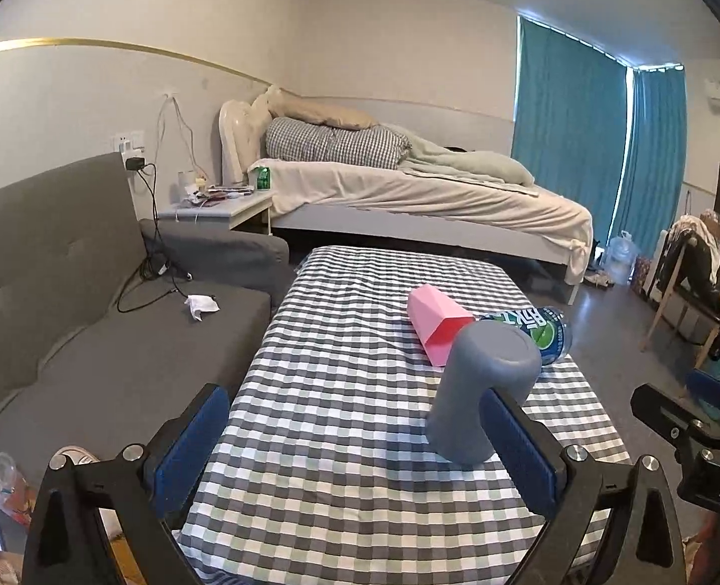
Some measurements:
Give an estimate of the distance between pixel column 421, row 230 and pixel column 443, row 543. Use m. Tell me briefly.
About 1.49 meters apart.
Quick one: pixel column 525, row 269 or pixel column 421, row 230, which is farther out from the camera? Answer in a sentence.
The more distant is pixel column 525, row 269.
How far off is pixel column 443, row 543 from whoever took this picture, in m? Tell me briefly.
0.15 meters.
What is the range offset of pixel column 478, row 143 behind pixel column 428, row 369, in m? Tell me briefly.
Roughly 2.34 meters farther from the camera.
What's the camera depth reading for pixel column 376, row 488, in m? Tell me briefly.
Depth: 0.19 meters.
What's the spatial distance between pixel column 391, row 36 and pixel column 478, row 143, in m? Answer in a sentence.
That's roughly 1.41 meters.
